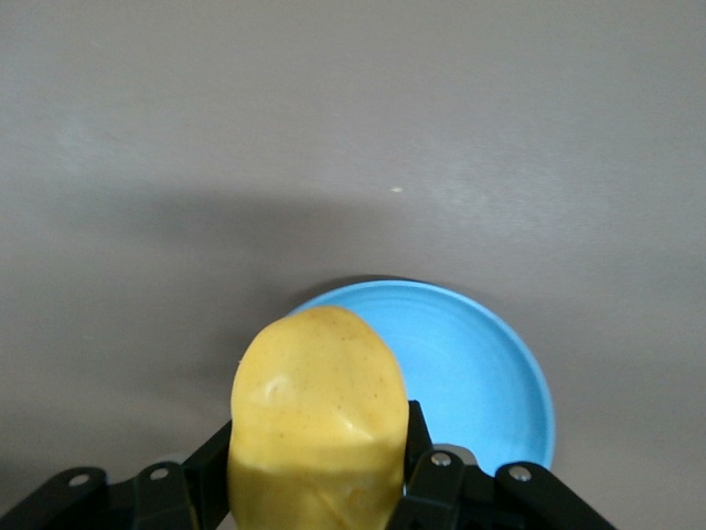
quick q: pixel (270, 219) farther from cam than the potato at (318, 425)?
Yes.
Estimate how far from the lens the plate at (474, 375) is.
Close to 0.27m.
Distance between the potato at (318, 425) and pixel (125, 257) please
Straight line: 0.22m.
depth of pixel (672, 475)
Depth: 0.28m.
distance camera pixel (8, 305)
Around 0.29m.
How far away does pixel (125, 257) sit from the point where this was shot?
Looks like 0.28m.
